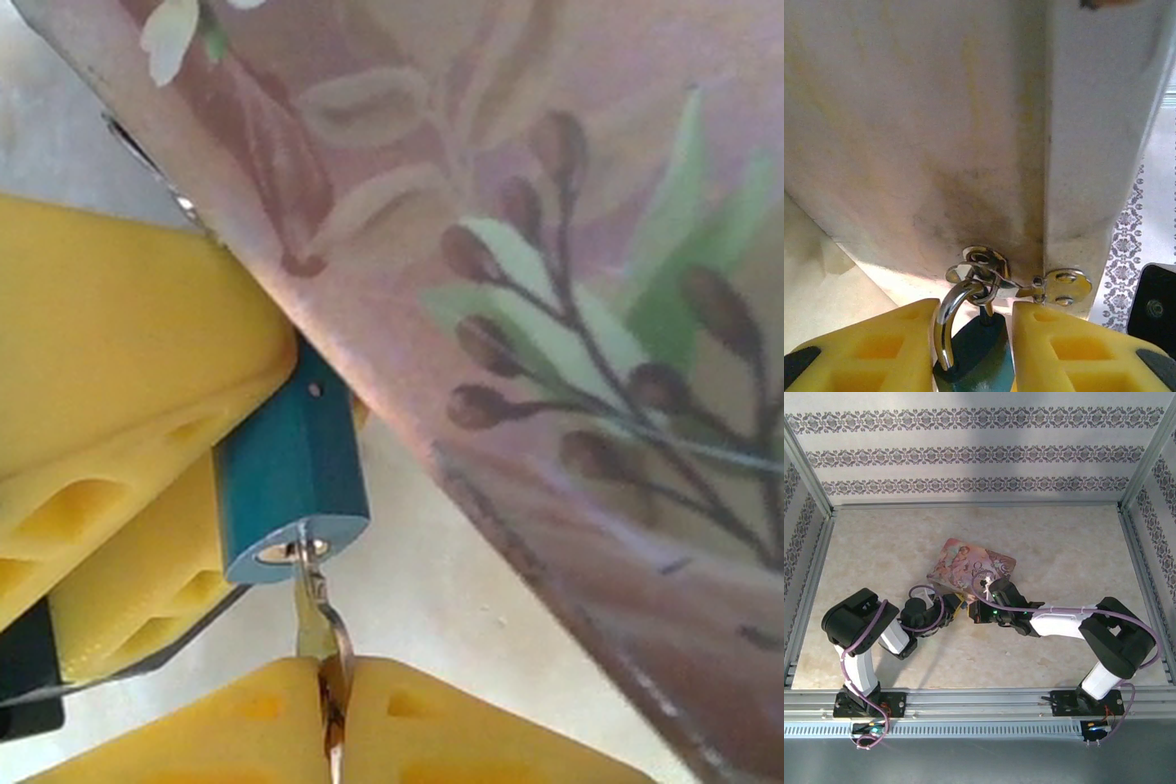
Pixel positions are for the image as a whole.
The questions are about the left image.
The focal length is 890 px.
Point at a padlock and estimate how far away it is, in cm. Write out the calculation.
Position in the image: (294, 475)
Endpoints: (219, 474), (357, 450)
Size in the image = √((357 - 219)² + (474 - 450)²) = 140 px
Actual size ≈ 1.7 cm
Distance from the camera = focal length · actual size / size in the image = 890 · 1.7 / 140 = 10.8 cm
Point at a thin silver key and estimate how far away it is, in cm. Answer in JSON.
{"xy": [318, 618], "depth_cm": 9.9}
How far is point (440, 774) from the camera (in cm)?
7.1
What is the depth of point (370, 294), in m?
0.077
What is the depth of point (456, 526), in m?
0.150
